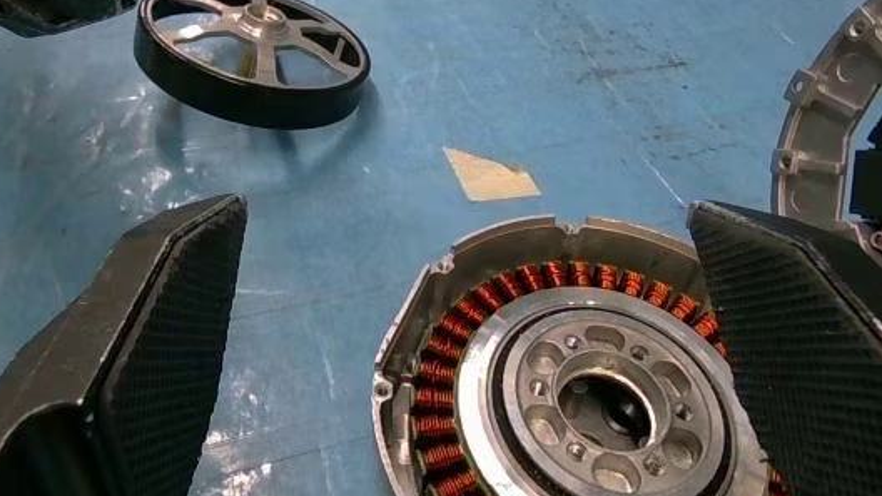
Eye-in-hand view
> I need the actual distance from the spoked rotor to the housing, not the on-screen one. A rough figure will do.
15 centimetres.
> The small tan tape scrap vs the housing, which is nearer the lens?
The housing.
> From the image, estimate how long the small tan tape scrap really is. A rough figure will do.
3 centimetres.
